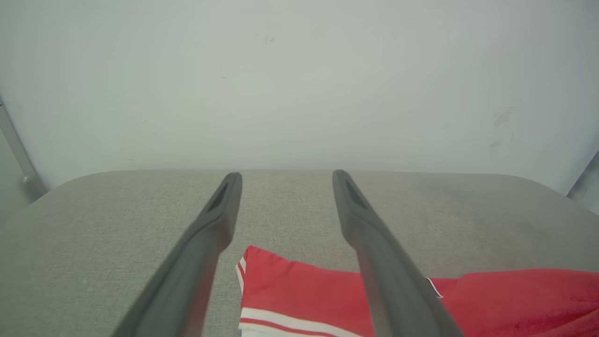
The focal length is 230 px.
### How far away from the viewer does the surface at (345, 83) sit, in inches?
23.7 in

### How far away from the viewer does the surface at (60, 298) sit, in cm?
21.5 cm

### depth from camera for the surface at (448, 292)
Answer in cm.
24.5 cm

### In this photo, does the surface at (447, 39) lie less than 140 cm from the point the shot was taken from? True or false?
True

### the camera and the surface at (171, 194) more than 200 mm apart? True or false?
True

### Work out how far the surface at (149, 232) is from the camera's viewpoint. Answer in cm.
30.4 cm

